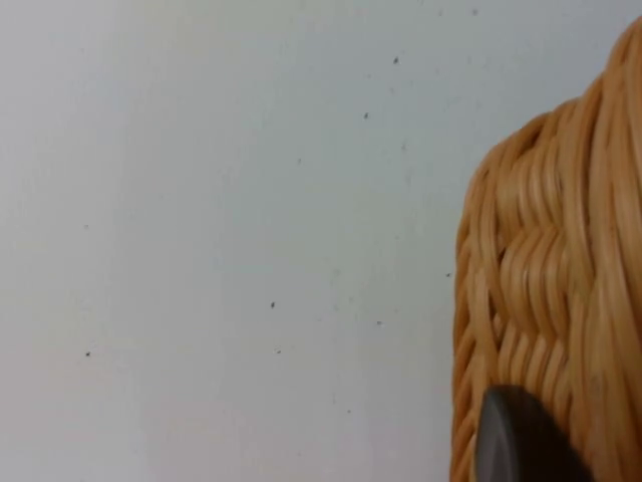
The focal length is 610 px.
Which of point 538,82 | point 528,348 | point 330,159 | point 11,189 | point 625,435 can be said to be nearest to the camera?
point 625,435

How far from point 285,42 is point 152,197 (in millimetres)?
64

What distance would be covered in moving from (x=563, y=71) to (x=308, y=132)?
4.25 inches

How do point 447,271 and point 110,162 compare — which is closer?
point 110,162

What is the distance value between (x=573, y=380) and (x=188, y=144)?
0.122 metres

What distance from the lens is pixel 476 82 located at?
0.715 feet

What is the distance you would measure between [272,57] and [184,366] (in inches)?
3.77

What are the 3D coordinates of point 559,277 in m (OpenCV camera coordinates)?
(0.041, 0.004, 0.108)

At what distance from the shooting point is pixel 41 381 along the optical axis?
0.523 feet

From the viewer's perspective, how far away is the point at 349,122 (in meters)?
0.197

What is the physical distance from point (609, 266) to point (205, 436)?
0.123 metres

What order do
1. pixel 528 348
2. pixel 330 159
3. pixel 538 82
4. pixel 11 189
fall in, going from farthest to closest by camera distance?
pixel 538 82 > pixel 330 159 > pixel 11 189 > pixel 528 348

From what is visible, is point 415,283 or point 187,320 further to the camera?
point 415,283

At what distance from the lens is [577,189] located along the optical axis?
101 millimetres

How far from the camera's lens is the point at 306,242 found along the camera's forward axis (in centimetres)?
18.9

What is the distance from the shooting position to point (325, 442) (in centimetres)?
19.0

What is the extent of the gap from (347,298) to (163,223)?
0.061m

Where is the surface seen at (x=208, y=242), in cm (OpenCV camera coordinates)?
(-3.4, -0.3, 17.7)

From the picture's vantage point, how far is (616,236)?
0.307 feet

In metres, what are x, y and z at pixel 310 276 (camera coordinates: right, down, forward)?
(-0.004, 0.008, 0.189)

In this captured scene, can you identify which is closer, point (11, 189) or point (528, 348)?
point (528, 348)

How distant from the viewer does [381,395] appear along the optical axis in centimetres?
19.8

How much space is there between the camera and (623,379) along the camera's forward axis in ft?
0.292
